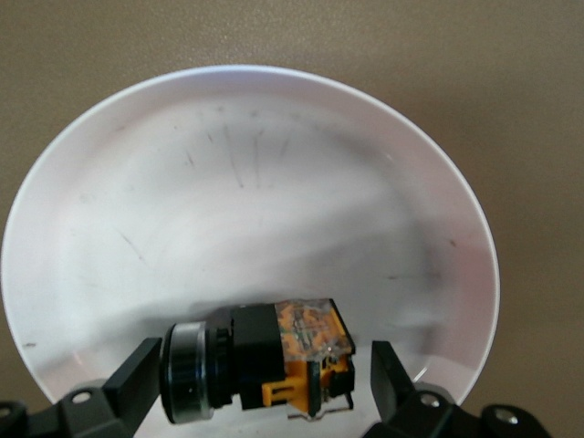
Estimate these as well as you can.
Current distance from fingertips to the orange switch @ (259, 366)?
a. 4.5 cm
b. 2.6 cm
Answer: a
